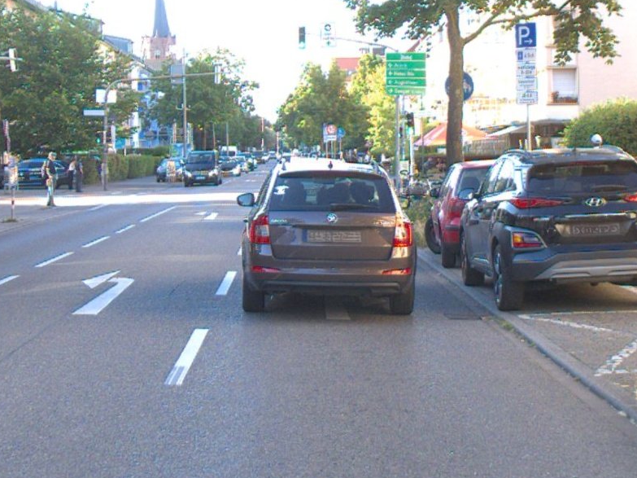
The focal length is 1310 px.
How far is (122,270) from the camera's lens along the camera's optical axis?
1755 cm

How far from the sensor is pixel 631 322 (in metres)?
12.2

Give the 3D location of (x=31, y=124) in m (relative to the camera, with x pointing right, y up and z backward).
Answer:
(-15.93, 6.08, -72.68)

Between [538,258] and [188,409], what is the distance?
587 centimetres

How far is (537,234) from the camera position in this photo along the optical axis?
1314 centimetres

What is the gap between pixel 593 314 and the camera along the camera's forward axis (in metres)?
12.7

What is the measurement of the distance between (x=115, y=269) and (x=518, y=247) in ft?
21.6

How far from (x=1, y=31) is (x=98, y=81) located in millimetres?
6380

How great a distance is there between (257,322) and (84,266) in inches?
263

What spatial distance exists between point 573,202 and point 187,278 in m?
5.53

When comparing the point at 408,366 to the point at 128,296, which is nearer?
the point at 408,366

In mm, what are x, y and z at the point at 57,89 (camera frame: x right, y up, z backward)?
(-14403, 7855, -72027)

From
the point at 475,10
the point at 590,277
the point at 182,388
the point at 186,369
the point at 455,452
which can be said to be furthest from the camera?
the point at 475,10

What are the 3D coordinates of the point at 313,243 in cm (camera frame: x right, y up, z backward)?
(-5, -4, -1207)

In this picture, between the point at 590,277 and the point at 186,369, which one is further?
the point at 590,277

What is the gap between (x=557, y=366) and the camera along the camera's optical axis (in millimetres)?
10122

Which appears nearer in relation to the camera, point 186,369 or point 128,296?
point 186,369

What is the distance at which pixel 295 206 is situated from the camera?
12147 mm

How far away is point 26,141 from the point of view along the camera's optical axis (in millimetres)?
72745

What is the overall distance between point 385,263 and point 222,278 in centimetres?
494

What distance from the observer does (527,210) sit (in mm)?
13017

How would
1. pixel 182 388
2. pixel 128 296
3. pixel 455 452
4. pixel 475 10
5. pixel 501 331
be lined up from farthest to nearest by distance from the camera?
pixel 475 10, pixel 128 296, pixel 501 331, pixel 182 388, pixel 455 452

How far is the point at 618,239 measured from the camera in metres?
13.0
